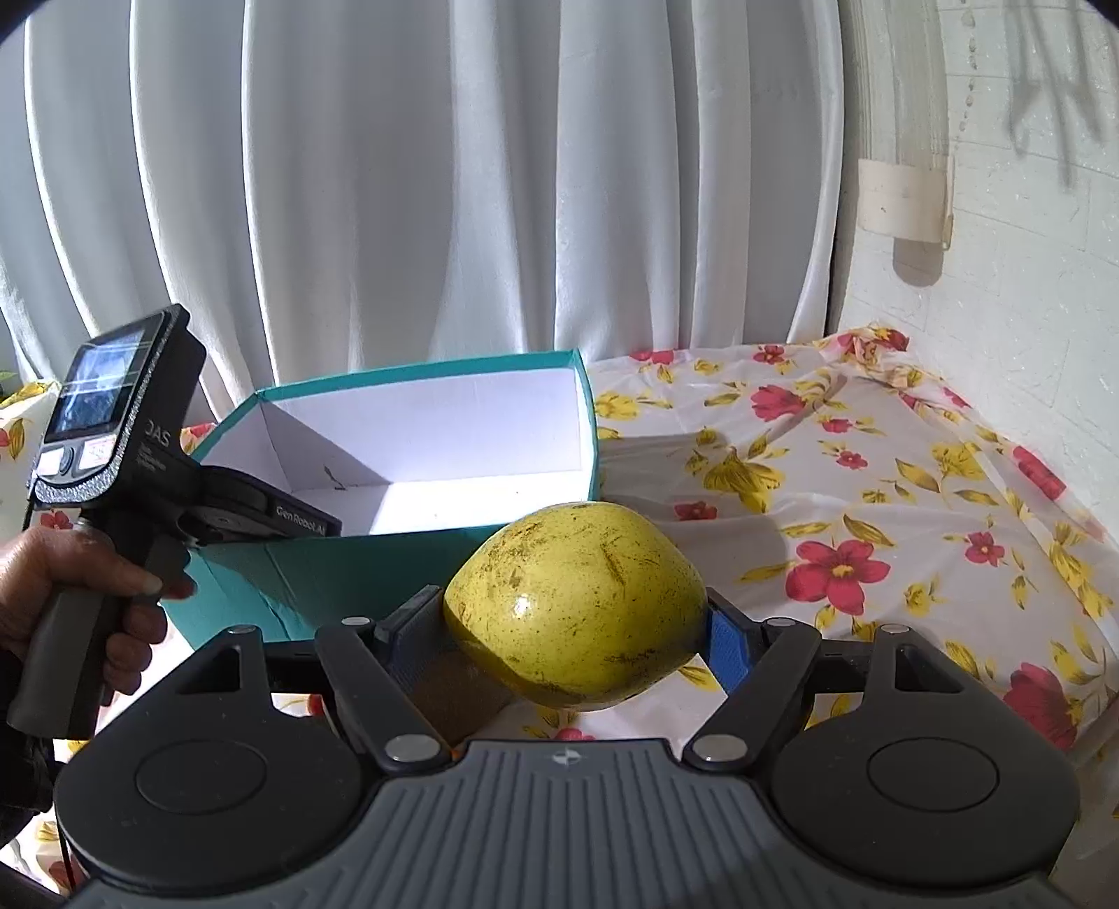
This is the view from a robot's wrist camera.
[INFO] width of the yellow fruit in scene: 5 cm
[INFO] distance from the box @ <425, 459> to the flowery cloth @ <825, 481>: 34 cm
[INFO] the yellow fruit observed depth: 10 cm
